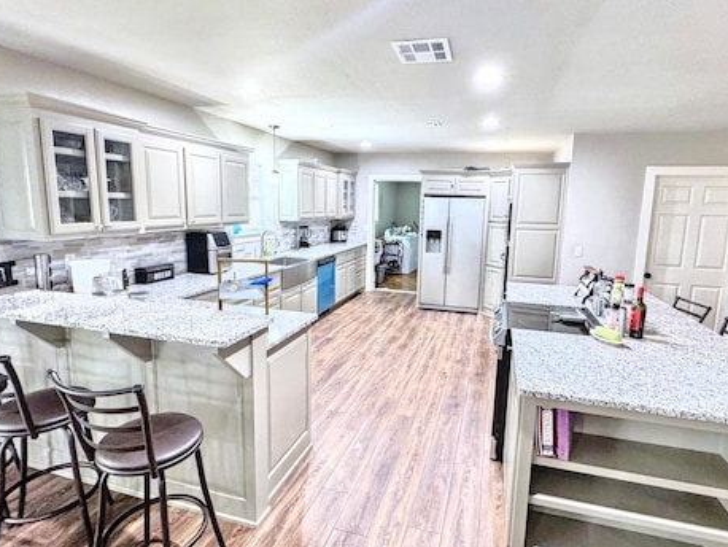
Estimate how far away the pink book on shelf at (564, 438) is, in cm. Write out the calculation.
Opposite edges: (563, 409), (563, 460)
True size: about 21.2 cm
Size in pixels = 460 - 409 = 51 px
Focal length: about 420 px
Depth = focal length * true size / size in pixels = 420 * 21.2 / 51 = 174.6 cm
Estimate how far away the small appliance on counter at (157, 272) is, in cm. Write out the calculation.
Opposite edges: (133, 276), (174, 270)
True size: about 34.2 cm
Size in pixels = sqrt((174 - 133)^2 + (276 - 270)^2) = 41 px
Depth = focal length * true size / size in pixels = 420 * 34.2 / 41 = 350.3 cm
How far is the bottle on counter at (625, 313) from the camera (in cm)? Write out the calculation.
Opposite edges: (630, 288), (622, 339)
True size: about 27.1 cm
Size in pixels = sqrt((630 - 622)^2 + (339 - 288)^2) = 52 px
Depth = focal length * true size / size in pixels = 420 * 27.1 / 52 = 218.9 cm
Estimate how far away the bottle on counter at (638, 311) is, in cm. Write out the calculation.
Opposite edges: (641, 285), (635, 338)
True size: about 28.4 cm
Size in pixels = sqrt((641 - 635)^2 + (338 - 285)^2) = 53 px
Depth = focal length * true size / size in pixels = 420 * 28.4 / 53 = 225.1 cm
